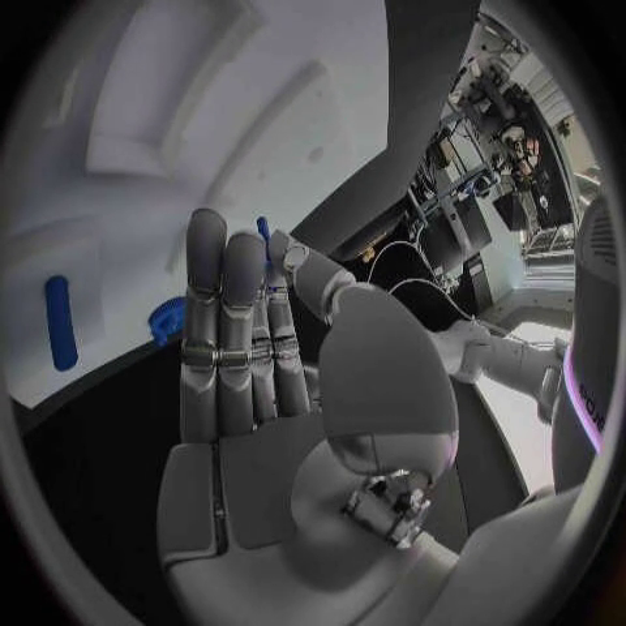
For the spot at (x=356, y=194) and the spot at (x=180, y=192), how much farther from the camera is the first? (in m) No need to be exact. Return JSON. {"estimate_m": 0.20}
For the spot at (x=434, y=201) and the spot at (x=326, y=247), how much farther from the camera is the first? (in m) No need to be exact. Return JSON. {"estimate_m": 0.33}
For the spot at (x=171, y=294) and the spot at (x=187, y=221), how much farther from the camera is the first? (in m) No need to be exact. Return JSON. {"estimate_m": 0.06}
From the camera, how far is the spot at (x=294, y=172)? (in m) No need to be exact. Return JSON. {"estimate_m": 0.13}
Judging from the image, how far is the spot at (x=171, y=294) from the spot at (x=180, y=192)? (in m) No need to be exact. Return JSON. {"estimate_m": 0.12}
